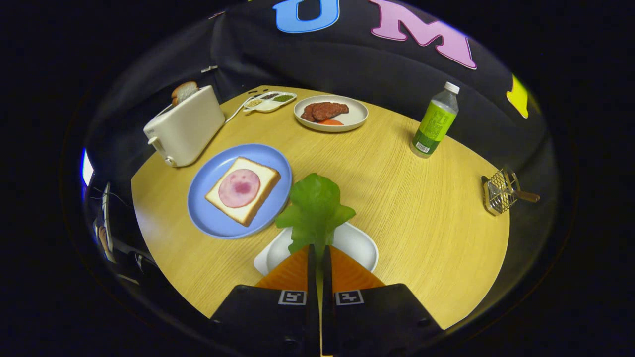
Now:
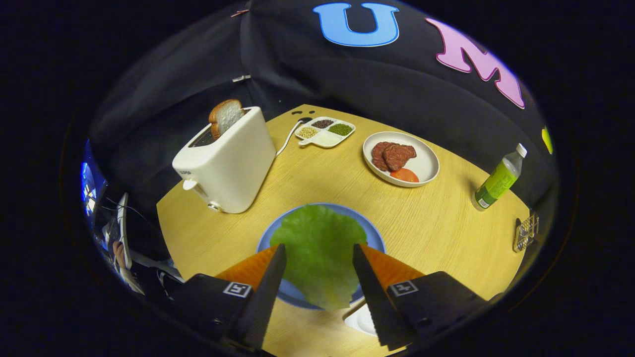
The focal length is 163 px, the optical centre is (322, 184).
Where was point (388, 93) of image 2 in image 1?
[330, 65]
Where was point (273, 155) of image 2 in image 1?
[222, 122]
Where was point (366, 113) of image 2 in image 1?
[314, 87]
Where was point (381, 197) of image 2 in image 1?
[304, 140]
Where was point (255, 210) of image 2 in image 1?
[200, 162]
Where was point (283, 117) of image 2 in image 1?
[240, 96]
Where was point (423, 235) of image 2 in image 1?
[344, 171]
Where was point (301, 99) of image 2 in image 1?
[259, 82]
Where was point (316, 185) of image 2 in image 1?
[250, 138]
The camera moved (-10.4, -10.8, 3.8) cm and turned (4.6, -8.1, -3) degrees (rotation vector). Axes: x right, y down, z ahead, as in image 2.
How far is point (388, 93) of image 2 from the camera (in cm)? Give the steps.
Same point in image 1: (330, 65)
Lens distortion: too large to triangulate
Depth ≈ 42.9 cm
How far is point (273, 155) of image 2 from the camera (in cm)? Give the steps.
Same point in image 1: (222, 122)
Lens distortion: too large to triangulate
Depth ≈ 39.7 cm
